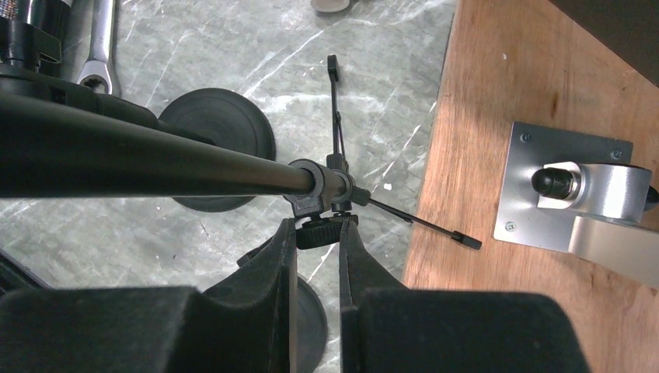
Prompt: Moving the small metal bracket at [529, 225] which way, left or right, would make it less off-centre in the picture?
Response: left

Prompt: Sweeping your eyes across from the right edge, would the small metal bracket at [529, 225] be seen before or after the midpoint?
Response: before

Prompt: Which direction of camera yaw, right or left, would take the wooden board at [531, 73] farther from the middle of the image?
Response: left

